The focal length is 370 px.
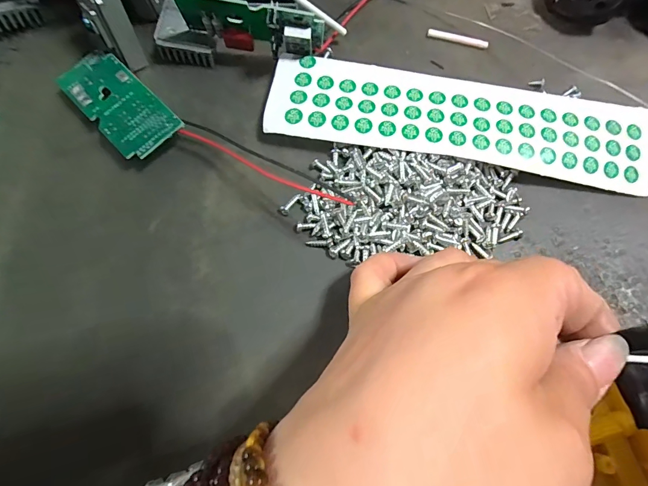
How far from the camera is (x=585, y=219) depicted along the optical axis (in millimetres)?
195

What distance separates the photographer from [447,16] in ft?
0.812

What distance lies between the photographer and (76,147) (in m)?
0.222

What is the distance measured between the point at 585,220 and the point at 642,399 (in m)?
0.114

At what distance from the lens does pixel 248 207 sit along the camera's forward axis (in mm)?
204

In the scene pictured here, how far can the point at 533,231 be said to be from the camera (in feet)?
0.637

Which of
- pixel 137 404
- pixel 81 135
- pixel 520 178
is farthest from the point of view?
pixel 81 135

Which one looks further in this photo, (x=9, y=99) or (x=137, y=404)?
(x=9, y=99)

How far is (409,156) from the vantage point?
0.648ft

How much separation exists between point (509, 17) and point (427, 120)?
0.124 m

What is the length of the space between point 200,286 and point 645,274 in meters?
0.235

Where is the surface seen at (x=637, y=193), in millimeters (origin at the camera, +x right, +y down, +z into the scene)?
(179, -29, 195)

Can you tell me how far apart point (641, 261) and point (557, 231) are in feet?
0.148

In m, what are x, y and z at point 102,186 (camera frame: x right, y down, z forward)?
(-0.117, -0.031, 0.212)

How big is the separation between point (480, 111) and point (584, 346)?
0.457 feet

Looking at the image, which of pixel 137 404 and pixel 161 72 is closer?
pixel 137 404

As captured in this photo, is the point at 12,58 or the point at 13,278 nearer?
the point at 13,278

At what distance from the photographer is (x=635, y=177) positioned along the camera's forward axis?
0.637 feet

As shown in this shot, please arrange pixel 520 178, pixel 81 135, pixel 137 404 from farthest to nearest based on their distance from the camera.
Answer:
pixel 81 135 → pixel 520 178 → pixel 137 404

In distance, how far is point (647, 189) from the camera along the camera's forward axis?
19.6cm

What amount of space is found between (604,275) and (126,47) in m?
0.294

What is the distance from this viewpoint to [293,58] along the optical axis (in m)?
0.223

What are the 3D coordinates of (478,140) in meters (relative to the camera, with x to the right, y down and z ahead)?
(0.085, -0.056, 0.195)
